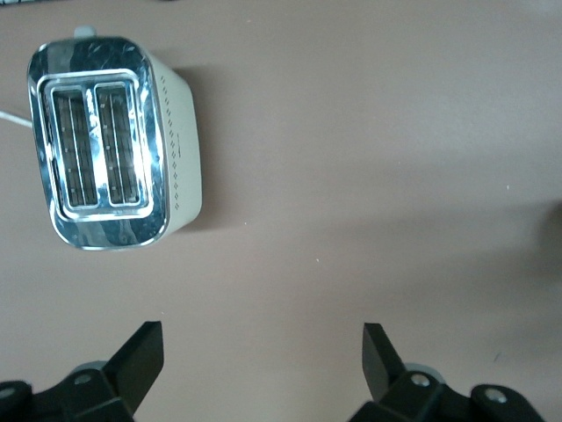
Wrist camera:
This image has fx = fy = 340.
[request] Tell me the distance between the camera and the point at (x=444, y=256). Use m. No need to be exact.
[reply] It's 0.59 m away.
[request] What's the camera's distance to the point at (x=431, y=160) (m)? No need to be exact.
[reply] 0.56 m or so.
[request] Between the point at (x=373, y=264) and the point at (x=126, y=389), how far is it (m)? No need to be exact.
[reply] Around 0.52 m.
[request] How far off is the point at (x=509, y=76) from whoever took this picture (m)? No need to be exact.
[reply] It's roughly 0.54 m from the lens.
